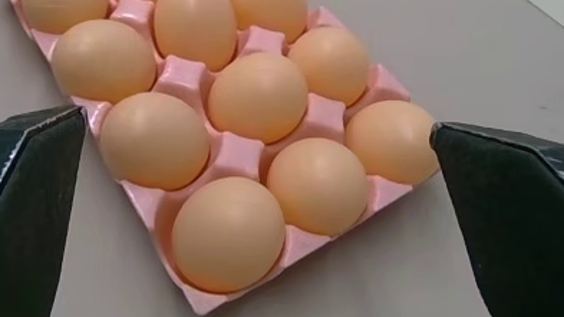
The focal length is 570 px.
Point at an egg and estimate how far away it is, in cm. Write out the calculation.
Position in the image: (230, 227)
Edge pixels: (185, 278), (269, 194)
Apparent size = √((269 - 185)² + (278 - 194)²) = 119 px
Physical size ≈ 4.3 cm
Distance from the camera = focal length × physical size / apparent size = 570 × 4.3 / 119 = 20.6 cm
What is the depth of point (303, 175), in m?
0.216
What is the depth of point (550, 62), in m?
0.329
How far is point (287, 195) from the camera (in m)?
0.216
